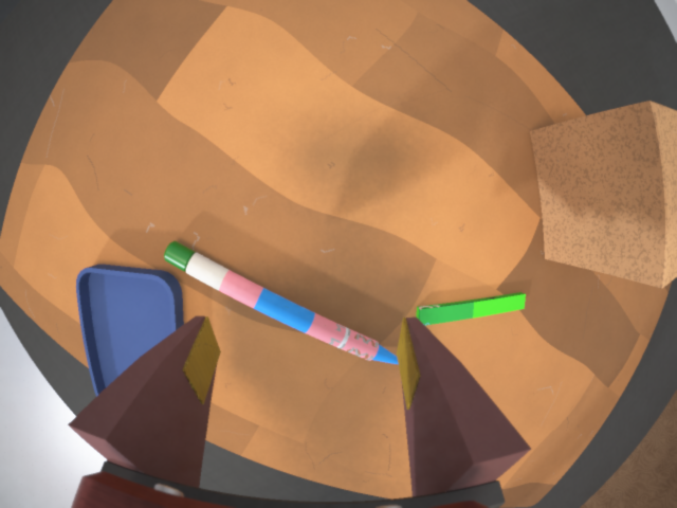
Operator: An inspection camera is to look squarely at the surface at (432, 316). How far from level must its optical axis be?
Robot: 90 degrees
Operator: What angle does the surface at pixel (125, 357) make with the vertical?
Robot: 90 degrees
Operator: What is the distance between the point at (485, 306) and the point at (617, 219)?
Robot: 75 mm
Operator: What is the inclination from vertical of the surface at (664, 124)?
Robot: 90 degrees
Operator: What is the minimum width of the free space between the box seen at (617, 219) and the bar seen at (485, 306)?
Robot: 24 mm
